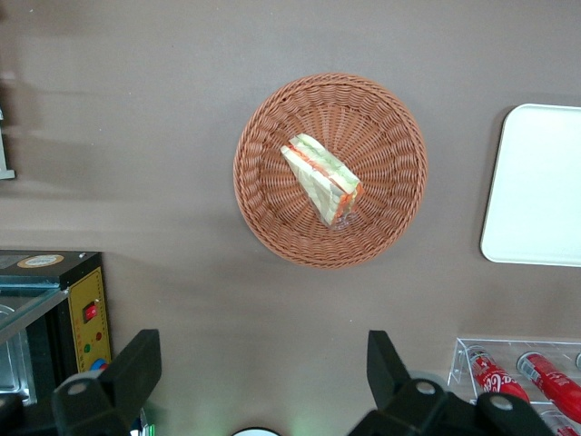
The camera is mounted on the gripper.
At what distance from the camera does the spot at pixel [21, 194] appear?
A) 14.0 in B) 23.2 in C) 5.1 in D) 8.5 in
B) 23.2 in
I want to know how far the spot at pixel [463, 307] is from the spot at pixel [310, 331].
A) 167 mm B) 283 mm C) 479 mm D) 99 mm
B) 283 mm
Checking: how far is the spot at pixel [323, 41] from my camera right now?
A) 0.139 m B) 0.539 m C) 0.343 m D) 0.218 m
B) 0.539 m
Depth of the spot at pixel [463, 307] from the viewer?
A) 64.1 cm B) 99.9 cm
A) 64.1 cm
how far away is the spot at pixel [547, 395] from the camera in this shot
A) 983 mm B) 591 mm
B) 591 mm
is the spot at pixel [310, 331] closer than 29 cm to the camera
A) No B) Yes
A) No
